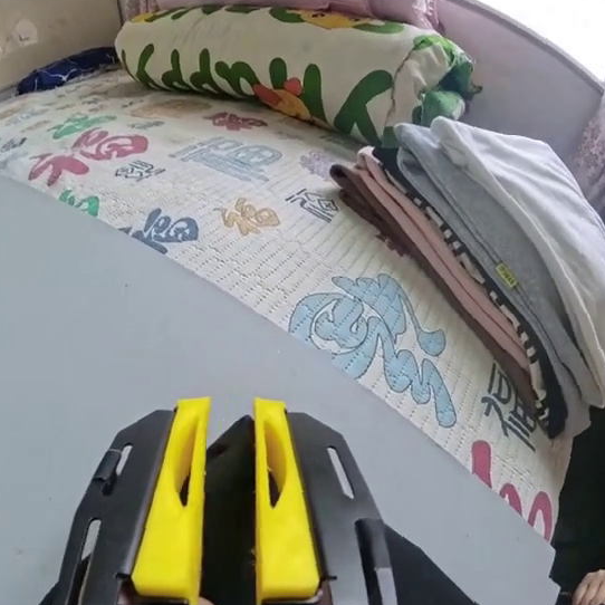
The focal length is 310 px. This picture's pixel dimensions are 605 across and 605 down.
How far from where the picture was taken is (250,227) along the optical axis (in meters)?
0.94

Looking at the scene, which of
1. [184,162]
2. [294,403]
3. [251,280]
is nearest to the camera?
[294,403]

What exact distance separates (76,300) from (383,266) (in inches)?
33.90

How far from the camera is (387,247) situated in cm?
107.3

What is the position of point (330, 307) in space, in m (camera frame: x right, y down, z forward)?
(0.072, 0.011, 0.812)

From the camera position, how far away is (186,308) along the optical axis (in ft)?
2.20

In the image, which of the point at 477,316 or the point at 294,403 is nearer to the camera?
the point at 294,403

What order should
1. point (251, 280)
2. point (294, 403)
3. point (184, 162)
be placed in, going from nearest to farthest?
point (294, 403), point (251, 280), point (184, 162)

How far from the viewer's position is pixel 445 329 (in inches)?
35.92

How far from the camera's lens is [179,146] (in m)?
1.22

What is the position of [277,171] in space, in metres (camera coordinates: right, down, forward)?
(-0.077, -0.514, 1.211)

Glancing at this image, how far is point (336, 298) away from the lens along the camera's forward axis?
2.755 ft

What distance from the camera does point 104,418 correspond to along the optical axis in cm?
46.5

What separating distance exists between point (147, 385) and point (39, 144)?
4.977 ft

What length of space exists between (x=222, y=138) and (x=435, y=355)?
1215 millimetres

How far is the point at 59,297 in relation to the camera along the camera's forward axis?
1.992ft

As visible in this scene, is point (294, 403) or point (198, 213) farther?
point (198, 213)

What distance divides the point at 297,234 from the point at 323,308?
0.925 ft

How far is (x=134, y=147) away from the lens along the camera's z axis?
3.823ft

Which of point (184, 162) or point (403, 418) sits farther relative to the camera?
point (184, 162)

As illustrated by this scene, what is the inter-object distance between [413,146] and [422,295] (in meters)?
0.52

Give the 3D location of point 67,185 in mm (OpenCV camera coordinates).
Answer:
(-794, -488, 919)

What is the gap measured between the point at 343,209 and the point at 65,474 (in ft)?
3.71
